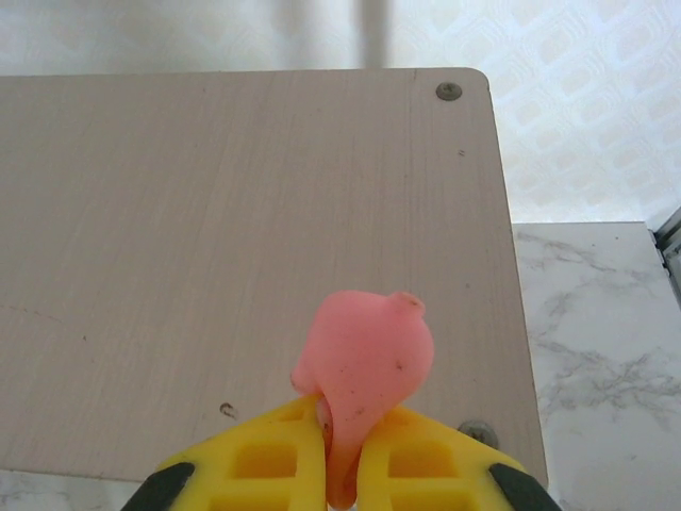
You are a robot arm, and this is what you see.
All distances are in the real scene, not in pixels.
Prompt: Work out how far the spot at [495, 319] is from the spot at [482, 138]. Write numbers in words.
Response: nine centimetres

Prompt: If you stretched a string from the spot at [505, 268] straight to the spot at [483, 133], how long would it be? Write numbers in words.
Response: seven centimetres

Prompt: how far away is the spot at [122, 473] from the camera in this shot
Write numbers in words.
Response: thirteen centimetres

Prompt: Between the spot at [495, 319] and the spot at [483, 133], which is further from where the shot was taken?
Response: the spot at [483, 133]

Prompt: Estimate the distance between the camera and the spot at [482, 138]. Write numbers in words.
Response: nineteen centimetres

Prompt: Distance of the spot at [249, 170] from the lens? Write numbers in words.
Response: nineteen centimetres

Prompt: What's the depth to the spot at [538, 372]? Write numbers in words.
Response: forty-seven centimetres

